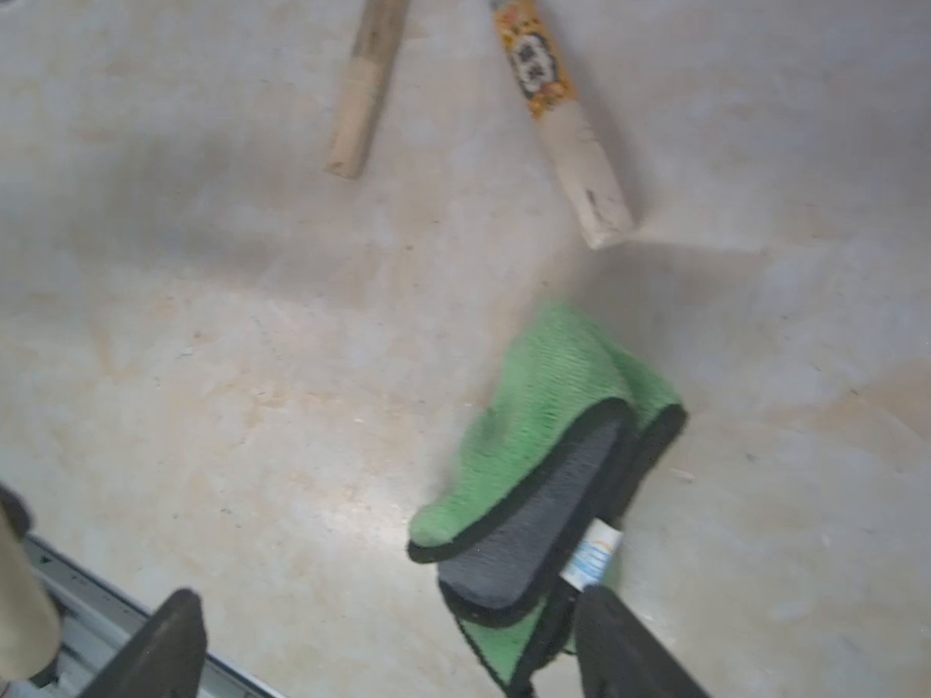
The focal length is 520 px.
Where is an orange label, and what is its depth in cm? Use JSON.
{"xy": [527, 41], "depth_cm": 25.4}
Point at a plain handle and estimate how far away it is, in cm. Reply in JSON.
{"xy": [379, 38], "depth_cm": 29.6}
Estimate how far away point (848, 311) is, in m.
0.21
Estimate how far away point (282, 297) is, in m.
0.34
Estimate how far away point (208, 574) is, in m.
0.37
